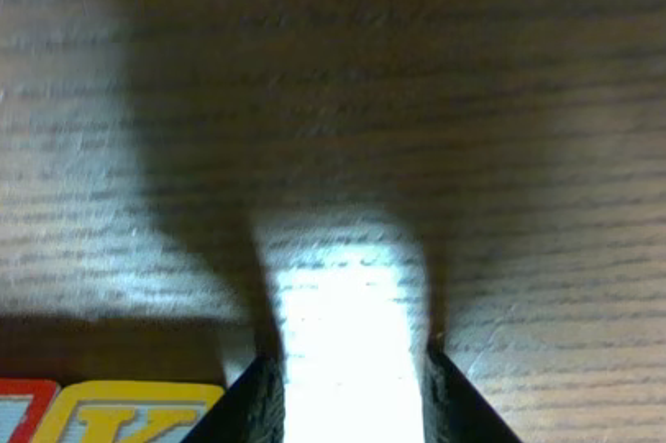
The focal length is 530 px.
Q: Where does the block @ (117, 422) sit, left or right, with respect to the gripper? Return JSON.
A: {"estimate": "left"}
